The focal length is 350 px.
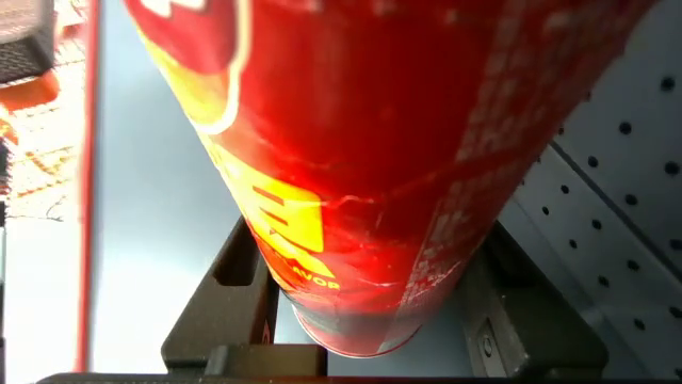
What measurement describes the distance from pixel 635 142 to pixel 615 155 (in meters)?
0.01

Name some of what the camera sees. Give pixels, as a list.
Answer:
- can (373, 160)

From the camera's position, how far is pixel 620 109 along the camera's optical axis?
0.16 meters

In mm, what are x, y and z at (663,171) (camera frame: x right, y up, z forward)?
(138, 9, 147)

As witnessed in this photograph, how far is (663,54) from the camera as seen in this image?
13.5 centimetres

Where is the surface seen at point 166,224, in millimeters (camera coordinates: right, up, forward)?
(-127, -24, 256)

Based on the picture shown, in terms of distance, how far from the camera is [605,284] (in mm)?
196

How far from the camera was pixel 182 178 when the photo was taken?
277mm

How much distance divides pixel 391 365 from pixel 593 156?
6.28 inches

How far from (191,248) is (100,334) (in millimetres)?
73

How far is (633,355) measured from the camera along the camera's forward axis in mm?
189

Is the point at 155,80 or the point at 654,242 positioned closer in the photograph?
the point at 654,242

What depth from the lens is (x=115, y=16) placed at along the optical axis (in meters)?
0.40

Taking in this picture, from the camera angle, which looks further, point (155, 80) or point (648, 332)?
point (155, 80)

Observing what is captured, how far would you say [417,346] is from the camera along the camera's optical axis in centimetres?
21.0

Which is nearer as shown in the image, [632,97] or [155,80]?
[632,97]

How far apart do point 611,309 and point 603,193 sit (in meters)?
0.07

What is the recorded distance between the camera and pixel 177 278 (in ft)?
0.77
